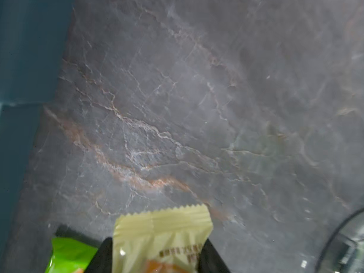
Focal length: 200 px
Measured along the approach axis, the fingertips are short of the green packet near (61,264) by 0.8 inches.
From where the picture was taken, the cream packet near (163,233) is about 3.0 inches away.
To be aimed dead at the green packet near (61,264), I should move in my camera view down.
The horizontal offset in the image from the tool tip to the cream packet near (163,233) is 0.1 inches right.
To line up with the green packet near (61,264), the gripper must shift left.
